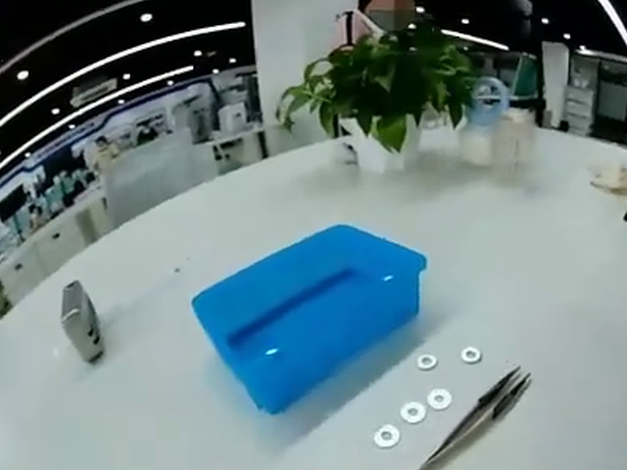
**Question:** Pixel (509, 295) to the blue container seen at (303, 312), how far, in cm? Round it. Just the number.
**Answer:** 20

**Question:** Please report the distance between the lens and the blue container seen at (303, 312). I need it in cm. Round it. Just the number.
**Answer:** 31

**Question:** How far does the camera sit from pixel (545, 208), in cm? Round it. Just the number.
**Answer:** 44

